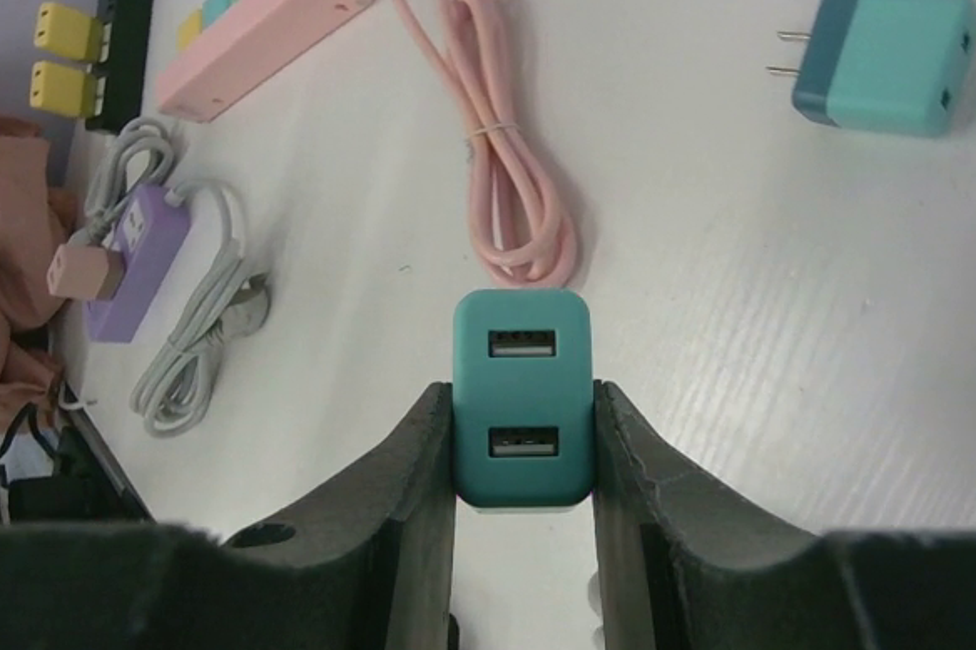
Query: If a zoomed-in crop is centered on the teal plug seen at (x=523, y=378) and I want it on the yellow plug seen at (x=66, y=27) instead, which way do I slide the crop, right or left?
A) right B) left
Result: B
Query: Tap the yellow plug seen at (x=66, y=27) on its right side, camera view. Does the yellow plug seen at (x=66, y=27) end up farther or closer, relative to the teal plug seen at (x=523, y=378)?
A) farther B) closer
Result: A
